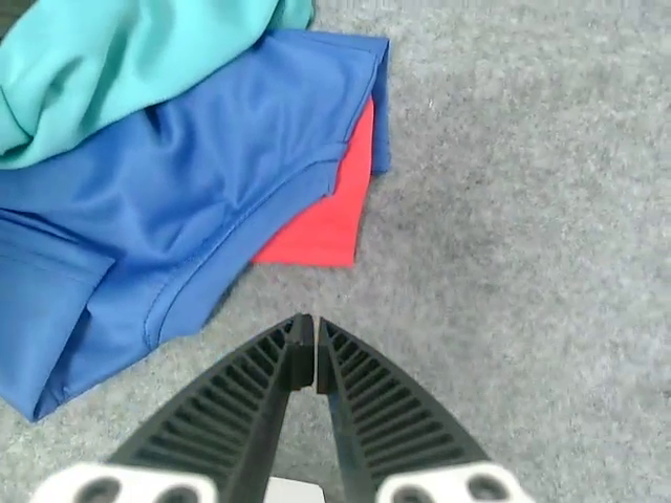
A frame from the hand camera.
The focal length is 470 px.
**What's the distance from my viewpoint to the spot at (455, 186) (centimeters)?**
27.6 centimeters.

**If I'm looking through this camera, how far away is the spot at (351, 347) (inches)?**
4.7 inches.

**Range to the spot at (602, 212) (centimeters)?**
28.0 centimeters.

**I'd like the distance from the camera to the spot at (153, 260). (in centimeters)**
24.1 centimeters.

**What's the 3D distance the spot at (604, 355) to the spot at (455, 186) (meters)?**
0.127 meters.

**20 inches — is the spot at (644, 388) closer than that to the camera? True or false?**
True.

